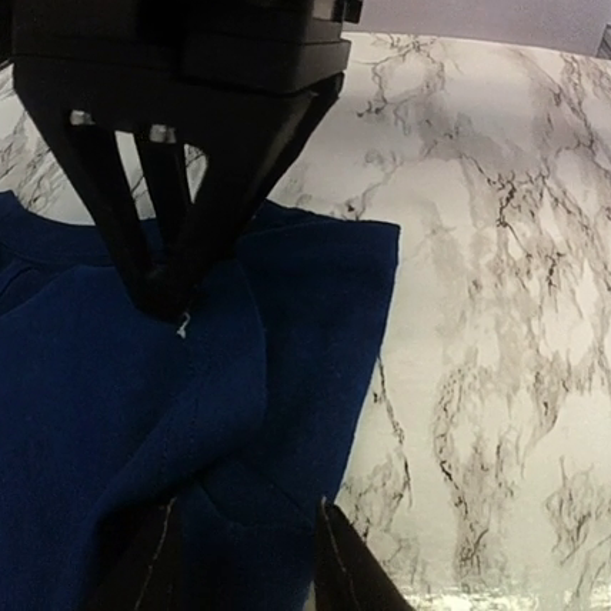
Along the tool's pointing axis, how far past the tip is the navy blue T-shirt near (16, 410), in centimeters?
5.5 centimeters.
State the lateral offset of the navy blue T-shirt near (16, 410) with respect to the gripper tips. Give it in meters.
Left: 0.080 meters.
